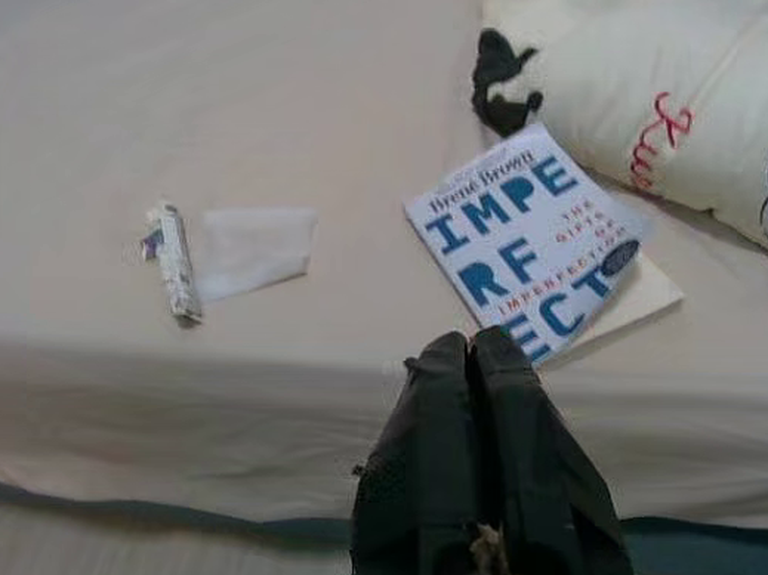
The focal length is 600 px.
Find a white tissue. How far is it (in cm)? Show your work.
Location: (252, 249)
Opposite edges: (194, 255), (310, 255)
Size in pixels = 310 - 194 = 116 px
Actual size ≈ 9.8 cm
Distance from the camera = focal length · actual size / size in pixels = 600 · 9.8 / 116 = 50.7 cm
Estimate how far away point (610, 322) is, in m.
0.43
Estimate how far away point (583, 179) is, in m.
0.48
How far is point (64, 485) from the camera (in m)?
0.63
